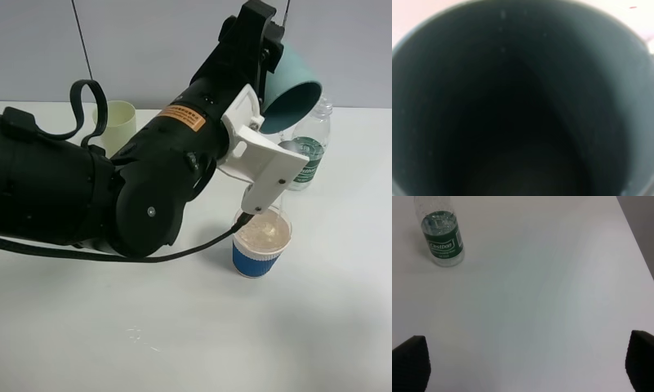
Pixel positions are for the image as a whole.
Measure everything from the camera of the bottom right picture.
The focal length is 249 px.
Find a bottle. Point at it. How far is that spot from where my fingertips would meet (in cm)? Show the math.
Where the fingertips would meet: pixel (528, 356), depth: about 12.0 cm
Bottle: pixel (441, 234), depth: about 37.9 cm
Forward = object depth - fingertip depth = 37.9 - 12.0 = 25.9 cm
Right of the fingertips: about -12.6 cm
Down from the fingertips: about -11.9 cm
Total distance = sqrt(forward^2 + right^2 + down^2) = sqrt(25.9^2 + (-12.6)^2 + (-11.9)^2) = 31.2 cm
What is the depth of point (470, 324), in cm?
37.4
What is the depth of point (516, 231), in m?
0.516
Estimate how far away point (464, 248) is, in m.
0.469
